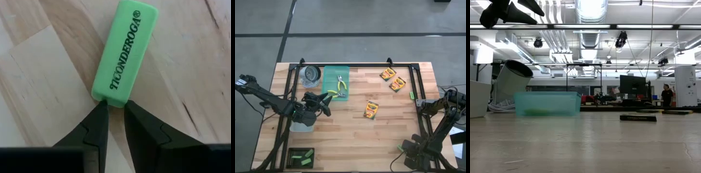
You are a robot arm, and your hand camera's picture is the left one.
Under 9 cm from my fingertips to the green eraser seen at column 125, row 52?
Yes.

